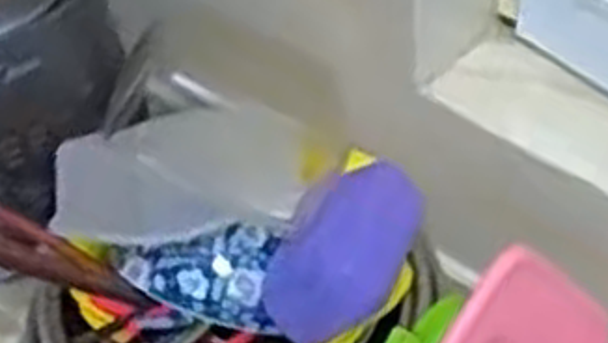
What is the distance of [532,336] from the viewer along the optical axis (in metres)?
0.780

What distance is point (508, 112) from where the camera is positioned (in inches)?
35.30

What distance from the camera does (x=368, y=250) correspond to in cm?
81.5

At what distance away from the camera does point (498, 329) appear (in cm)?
75.7

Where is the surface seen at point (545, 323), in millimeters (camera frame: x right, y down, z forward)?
(141, 89, 786)

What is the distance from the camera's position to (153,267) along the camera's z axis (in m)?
0.828

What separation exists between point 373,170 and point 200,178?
0.107m

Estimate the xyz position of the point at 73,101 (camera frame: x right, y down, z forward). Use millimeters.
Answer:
(-153, -47, 905)

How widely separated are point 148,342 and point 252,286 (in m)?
0.075

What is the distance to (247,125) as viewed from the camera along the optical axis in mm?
824

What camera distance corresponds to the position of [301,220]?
82.8 cm

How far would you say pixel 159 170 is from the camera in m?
0.812

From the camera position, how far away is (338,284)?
2.666 ft

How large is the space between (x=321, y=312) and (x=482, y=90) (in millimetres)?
192

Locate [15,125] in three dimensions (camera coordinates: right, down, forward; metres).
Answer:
(-0.193, -0.031, 0.911)
